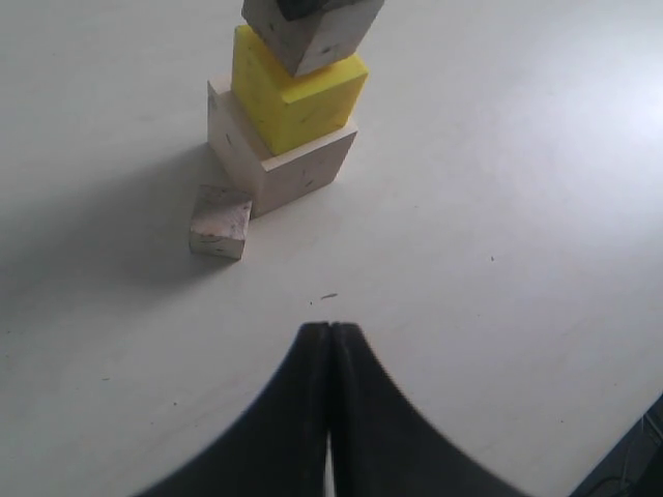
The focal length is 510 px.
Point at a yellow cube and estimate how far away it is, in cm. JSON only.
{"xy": [293, 111], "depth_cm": 30.4}
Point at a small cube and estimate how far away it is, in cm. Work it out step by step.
Pixel: (222, 211)
Edge pixels: (213, 255), (226, 188)
Size in pixels = √((226 - 213)² + (255 - 188)²) = 68 px
True size ≈ 5.1 cm
Depth = focal length × true size / size in pixels = 510 × 5.1 / 68 = 38.2 cm
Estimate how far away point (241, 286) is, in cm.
38.3
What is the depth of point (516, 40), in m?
0.556
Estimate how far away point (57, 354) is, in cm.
33.9
